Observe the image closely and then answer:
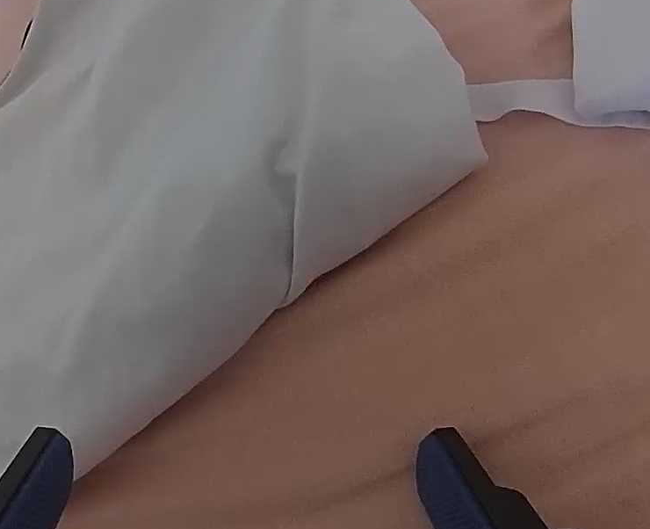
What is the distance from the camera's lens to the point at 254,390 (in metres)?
0.148

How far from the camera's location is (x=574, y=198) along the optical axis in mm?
128

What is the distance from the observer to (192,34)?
15.7 cm

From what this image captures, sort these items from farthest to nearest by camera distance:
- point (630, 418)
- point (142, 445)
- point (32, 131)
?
point (32, 131)
point (142, 445)
point (630, 418)

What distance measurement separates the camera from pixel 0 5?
0.502 meters

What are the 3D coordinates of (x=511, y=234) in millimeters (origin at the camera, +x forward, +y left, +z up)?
(132, -48, 8)

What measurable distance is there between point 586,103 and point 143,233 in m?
0.124

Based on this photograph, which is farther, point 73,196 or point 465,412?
point 73,196

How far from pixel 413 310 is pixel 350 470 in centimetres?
4.3

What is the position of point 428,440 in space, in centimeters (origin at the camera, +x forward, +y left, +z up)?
(11.1, -2.3, -3.7)

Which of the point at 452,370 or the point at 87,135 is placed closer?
the point at 452,370

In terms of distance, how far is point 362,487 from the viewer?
12.2cm

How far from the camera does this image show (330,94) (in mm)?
133

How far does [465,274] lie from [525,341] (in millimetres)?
24

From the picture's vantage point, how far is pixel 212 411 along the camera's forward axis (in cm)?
15.1

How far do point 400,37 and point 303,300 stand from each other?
3.05 inches

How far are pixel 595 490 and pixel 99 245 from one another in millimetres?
150

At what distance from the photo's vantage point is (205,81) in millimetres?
150

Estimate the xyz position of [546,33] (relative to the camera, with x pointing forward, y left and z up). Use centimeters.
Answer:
(15.1, -7.2, 7.2)

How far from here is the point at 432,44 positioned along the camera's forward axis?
13.4 cm

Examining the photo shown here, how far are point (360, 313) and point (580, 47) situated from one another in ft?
0.322

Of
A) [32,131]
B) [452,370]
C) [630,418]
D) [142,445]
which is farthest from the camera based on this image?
[32,131]
